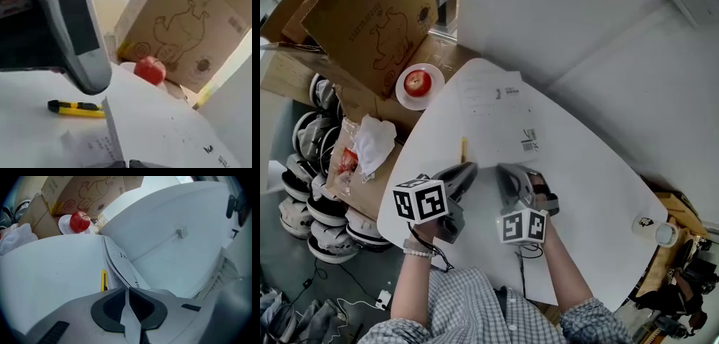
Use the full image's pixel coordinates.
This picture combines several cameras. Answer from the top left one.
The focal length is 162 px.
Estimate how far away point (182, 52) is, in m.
0.471
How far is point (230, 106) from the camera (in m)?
0.375
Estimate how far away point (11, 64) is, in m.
0.118
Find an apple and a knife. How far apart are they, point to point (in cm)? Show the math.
Apple: at (148, 70), depth ~ 37.4 cm
Knife: at (77, 109), depth ~ 16.1 cm
Offset in the image plane ~ 11.5 cm
Depth offset = 37.4 - 16.1 = 21.3 cm
Distance = sqrt(offset in the image plane**2 + depth offset**2) = sqrt(11.5**2 + 21.3**2) = 24.2 cm
